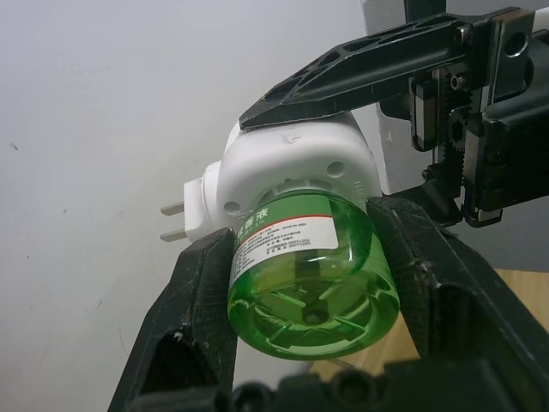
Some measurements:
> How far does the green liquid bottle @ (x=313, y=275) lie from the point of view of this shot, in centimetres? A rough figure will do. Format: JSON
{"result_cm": 7}
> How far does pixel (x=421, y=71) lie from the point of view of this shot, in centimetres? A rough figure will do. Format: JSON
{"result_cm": 10}
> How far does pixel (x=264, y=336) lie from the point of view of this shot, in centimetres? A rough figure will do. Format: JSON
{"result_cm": 8}
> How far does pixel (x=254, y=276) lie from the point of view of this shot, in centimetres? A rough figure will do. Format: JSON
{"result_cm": 8}
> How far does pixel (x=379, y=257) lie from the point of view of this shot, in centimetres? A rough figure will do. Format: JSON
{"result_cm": 8}
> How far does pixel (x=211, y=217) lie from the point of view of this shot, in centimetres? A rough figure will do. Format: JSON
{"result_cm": 11}
